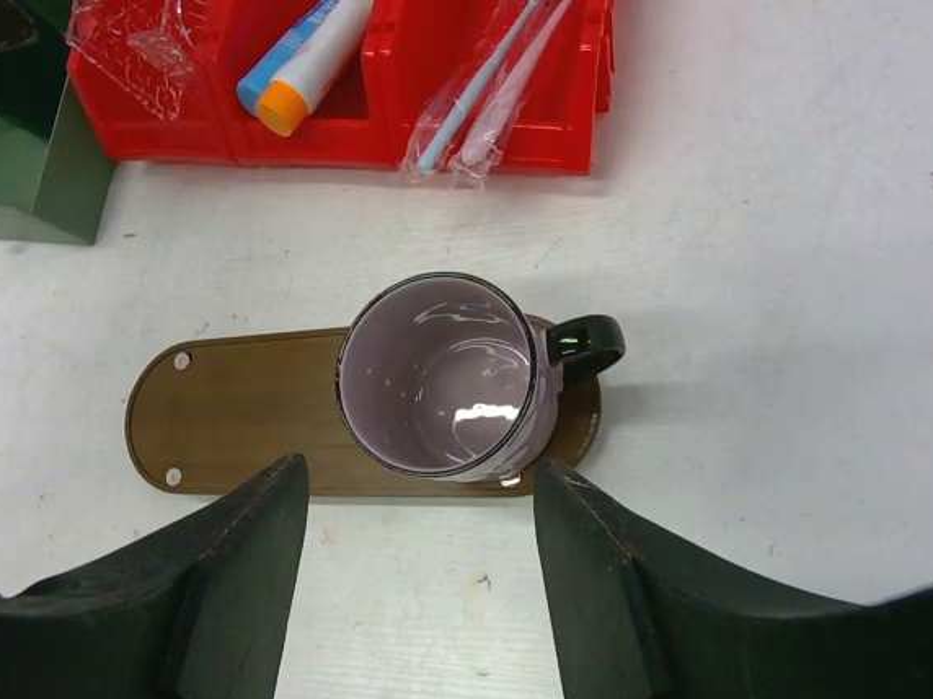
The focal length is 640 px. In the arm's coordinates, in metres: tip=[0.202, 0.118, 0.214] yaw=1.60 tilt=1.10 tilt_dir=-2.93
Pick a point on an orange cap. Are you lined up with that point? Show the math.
Orange cap: at (282, 109)
Spot straight below the gripper: (557, 497)
Offset right in the image ≈ -0.143 m
Offset up in the image ≈ 0.227 m
Image right, in the arm's axes = (cos(yaw), sin(yaw)) = (cos(1.60), sin(1.60)) = (-0.029, 1.000)
Image up, in the arm's axes = (-sin(yaw), cos(yaw)) = (-1.000, -0.029)
Move = offset right × image right + offset up × image up = -0.143 × (-0.029, 1.000) + 0.227 × (-1.000, -0.029) = (-0.223, -0.150) m
New position = tip + move = (0.202, 0.118) + (-0.223, -0.150) = (-0.021, -0.032) m
Distance to move = √((-0.223)² + (-0.150)²) = 0.269 m
Lined up (within 0.02 m)? 0.269 ≥ 0.02, so no
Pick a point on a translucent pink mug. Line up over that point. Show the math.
Translucent pink mug: at (451, 383)
Spot straight below the gripper: (557, 497)
Offset right in the image ≈ -0.051 m
Offset up in the image ≈ 0.063 m
Image right, in the arm's axes = (cos(yaw), sin(yaw)) = (cos(1.60), sin(1.60)) = (-0.029, 1.000)
Image up, in the arm's axes = (-sin(yaw), cos(yaw)) = (-1.000, -0.029)
Move = offset right × image right + offset up × image up = -0.051 × (-0.029, 1.000) + 0.063 × (-1.000, -0.029) = (-0.062, -0.053) m
New position = tip + move = (0.202, 0.118) + (-0.062, -0.053) = (0.140, 0.065) m
Distance to move = √((-0.062)² + (-0.053)²) = 0.082 m
Lined up before the move (within 0.02 m)? 0.082 ≥ 0.02, so no
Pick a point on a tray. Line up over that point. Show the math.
Tray: at (217, 408)
Spot straight below the gripper: (557, 497)
Offset right in the image ≈ -0.206 m
Offset up in the image ≈ 0.057 m
Image right, in the arm's axes = (cos(yaw), sin(yaw)) = (cos(1.60), sin(1.60)) = (-0.029, 1.000)
Image up, in the arm's axes = (-sin(yaw), cos(yaw)) = (-1.000, -0.029)
Move = offset right × image right + offset up × image up = -0.206 × (-0.029, 1.000) + 0.057 × (-1.000, -0.029) = (-0.051, -0.208) m
New position = tip + move = (0.202, 0.118) + (-0.051, -0.208) = (0.151, -0.090) m
Distance to move = √((-0.051)² + (-0.208)²) = 0.214 m
Lined up before the move (within 0.02 m)? 0.214 ≥ 0.02, so no
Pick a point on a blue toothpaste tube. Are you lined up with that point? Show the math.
Blue toothpaste tube: at (255, 85)
Spot straight below the gripper: (557, 497)
Offset right in the image ≈ -0.168 m
Offset up in the image ≈ 0.253 m
Image right, in the arm's axes = (cos(yaw), sin(yaw)) = (cos(1.60), sin(1.60)) = (-0.029, 1.000)
Image up, in the arm's axes = (-sin(yaw), cos(yaw)) = (-1.000, -0.029)
Move = offset right × image right + offset up × image up = -0.168 × (-0.029, 1.000) + 0.253 × (-1.000, -0.029) = (-0.248, -0.175) m
New position = tip + move = (0.202, 0.118) + (-0.248, -0.175) = (-0.046, -0.057) m
Distance to move = √((-0.248)² + (-0.175)²) = 0.304 m
Lined up (within 0.02 m)? 0.304 ≥ 0.02, so no
